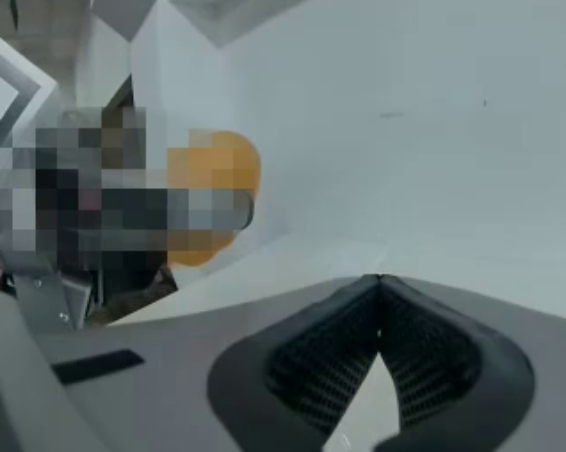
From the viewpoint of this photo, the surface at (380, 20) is 36.8 centimeters away.
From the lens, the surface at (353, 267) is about 53.6 centimeters away.
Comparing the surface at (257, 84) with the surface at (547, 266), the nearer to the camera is the surface at (547, 266).
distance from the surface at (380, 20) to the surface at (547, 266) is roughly 53.7 centimeters
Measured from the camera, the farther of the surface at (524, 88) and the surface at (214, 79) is the surface at (214, 79).
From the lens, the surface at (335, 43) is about 45.9 centimeters away.
